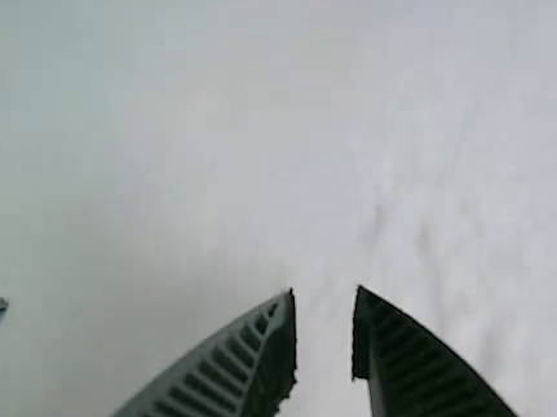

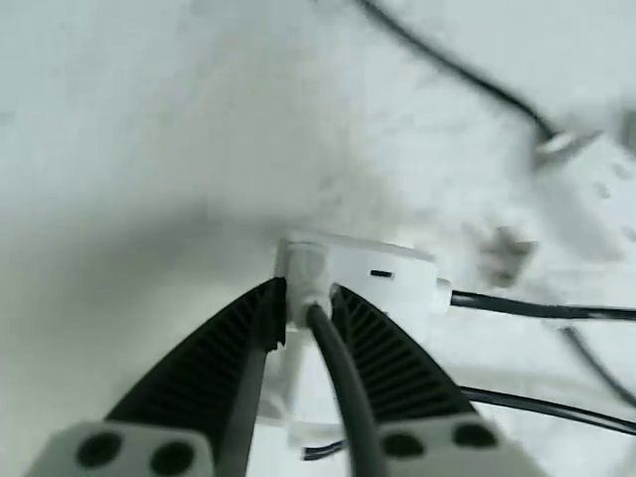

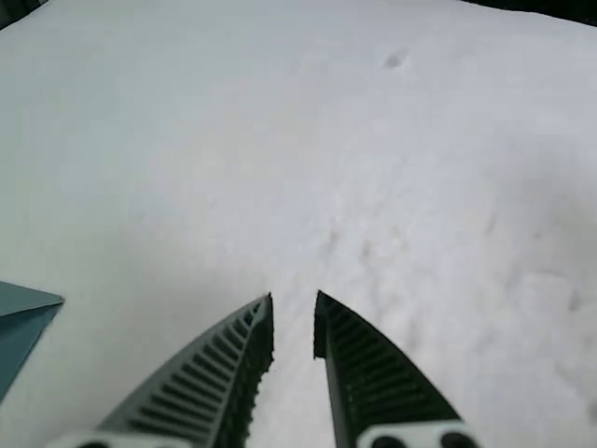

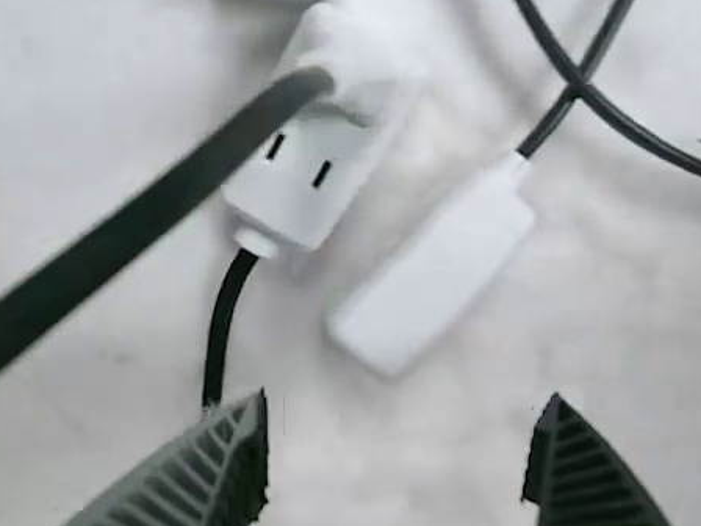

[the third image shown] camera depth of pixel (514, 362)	20 cm
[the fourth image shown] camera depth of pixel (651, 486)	19 cm
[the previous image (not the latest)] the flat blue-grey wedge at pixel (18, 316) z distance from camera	22 cm
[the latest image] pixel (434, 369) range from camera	19 cm
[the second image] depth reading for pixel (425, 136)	19 cm
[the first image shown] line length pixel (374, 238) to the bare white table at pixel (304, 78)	10 cm
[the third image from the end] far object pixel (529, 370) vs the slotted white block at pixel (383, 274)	Pixel (529, 370)
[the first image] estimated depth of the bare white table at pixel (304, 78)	30 cm
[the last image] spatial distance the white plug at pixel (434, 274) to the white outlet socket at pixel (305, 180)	4 cm
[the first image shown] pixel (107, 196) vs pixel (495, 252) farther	Pixel (107, 196)
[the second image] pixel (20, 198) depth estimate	17 cm
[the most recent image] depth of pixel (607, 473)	10 cm
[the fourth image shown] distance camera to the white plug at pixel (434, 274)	17 cm
